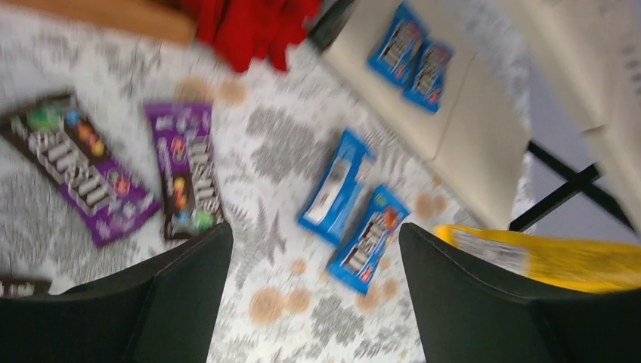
(1) To bring the blue candy bag @ [352, 268] to the yellow candy bag @ [581, 265], is the motion to the right or to the left in the image? Return JSON.
Solution: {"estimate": "right"}
(2) I'm trying to figure out the layout here. Is the blue candy bag @ [352, 268] on the left or the right of the purple bag @ [47, 128] in the photo? Return JSON.
Solution: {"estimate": "right"}
(3) What's the sideways direction that gets the gripper clear of the overlapping blue bag @ [390, 60]? Return JSON.
Solution: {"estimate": "left"}
(4) From the camera's point of view, does the blue candy bag @ [352, 268] need to move closer or farther to get to the purple bag @ [47, 128]? Return JSON.
Solution: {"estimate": "closer"}
(5) quick depth q: does the overlapping blue bag @ [390, 60] need to go farther from the cam or closer to the cam to get to the purple bag @ [47, 128]? Return JSON.
Solution: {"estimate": "closer"}
(6) To end up at the overlapping blue bag @ [390, 60], does the yellow candy bag @ [581, 265] have to move farther from the camera or closer to it? Return JSON.
Solution: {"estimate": "farther"}
